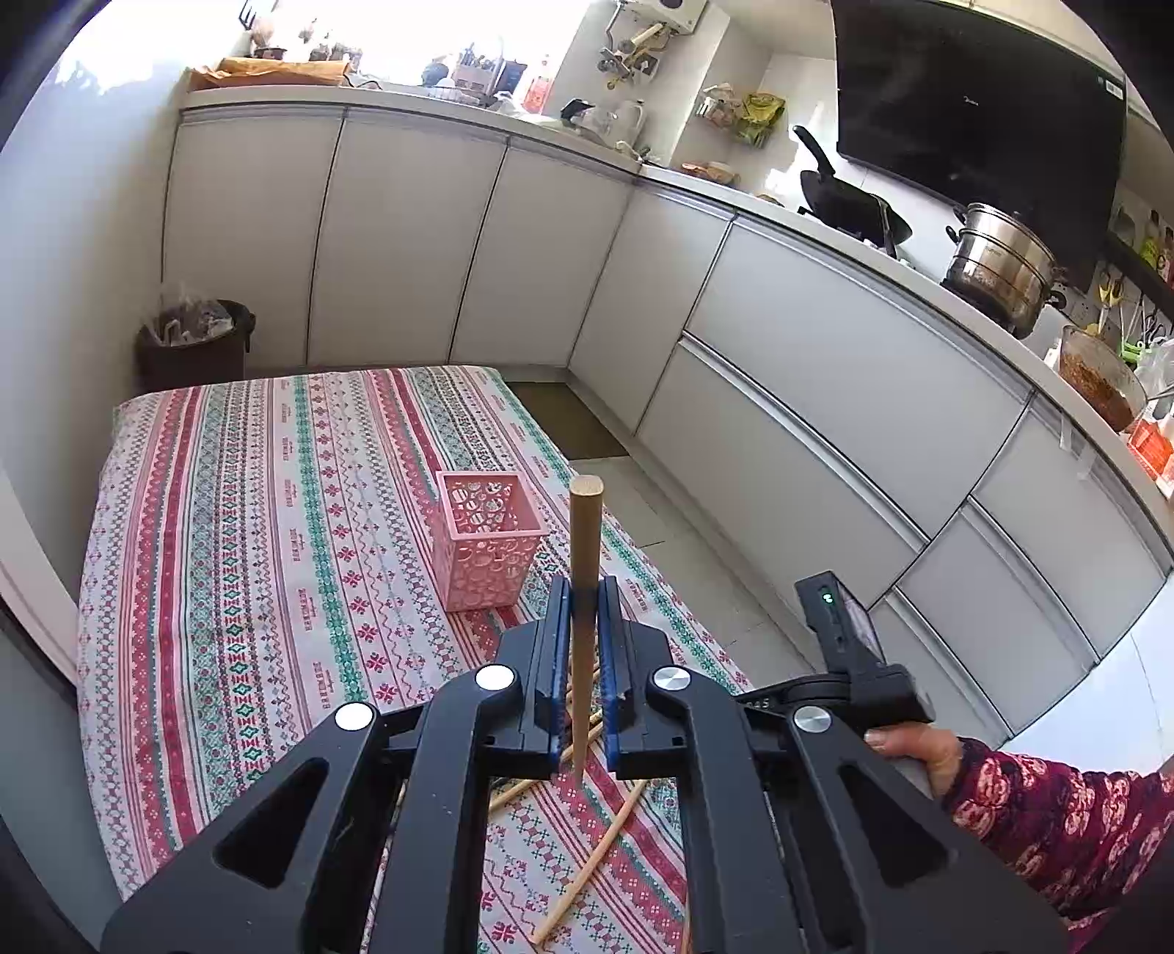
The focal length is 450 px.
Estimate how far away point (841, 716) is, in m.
0.185
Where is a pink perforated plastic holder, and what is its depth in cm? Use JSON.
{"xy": [488, 539], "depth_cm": 32.5}
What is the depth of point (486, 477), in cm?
37.5
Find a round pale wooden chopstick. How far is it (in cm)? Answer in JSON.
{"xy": [585, 528], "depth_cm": 10.2}
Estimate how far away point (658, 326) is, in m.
1.089
